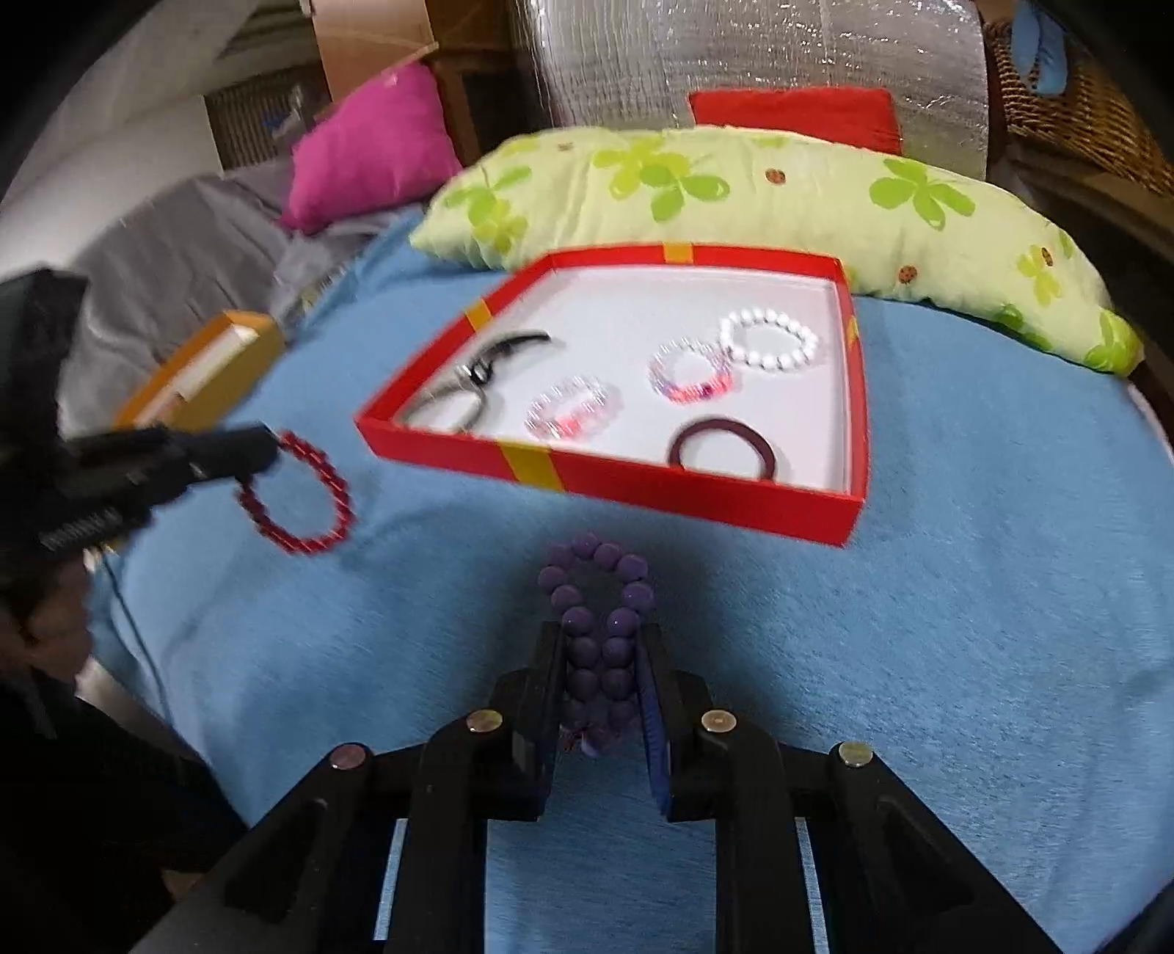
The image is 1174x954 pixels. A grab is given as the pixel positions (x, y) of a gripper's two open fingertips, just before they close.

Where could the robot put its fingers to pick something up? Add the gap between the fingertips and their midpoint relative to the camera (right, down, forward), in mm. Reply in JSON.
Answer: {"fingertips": [[713, 329], [823, 361]], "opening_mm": 75, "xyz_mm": [105, -107, 248]}

